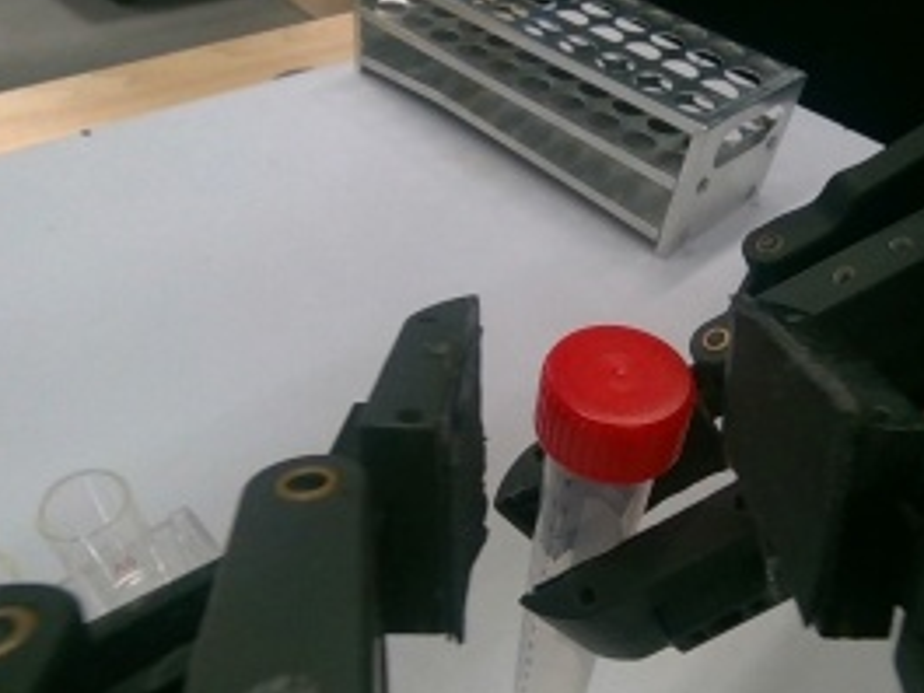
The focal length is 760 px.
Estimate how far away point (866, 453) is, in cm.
7.1
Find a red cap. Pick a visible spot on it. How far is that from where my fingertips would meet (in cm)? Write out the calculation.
Where the fingertips would meet: at (595, 363), depth: about 11.2 cm
Red cap: at (617, 379), depth: about 10.6 cm
Forward = object depth - fingertip depth = 10.6 - 11.2 = -0.6 cm
Right of the fingertips: about 0.3 cm
Down from the fingertips: about 0.2 cm
Straight-line distance = sqrt(forward^2 + right^2 + down^2) = sqrt((-0.6)^2 + 0.3^2 + 0.2^2) = 0.7 cm
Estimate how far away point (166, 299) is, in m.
0.317
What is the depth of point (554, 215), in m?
0.396
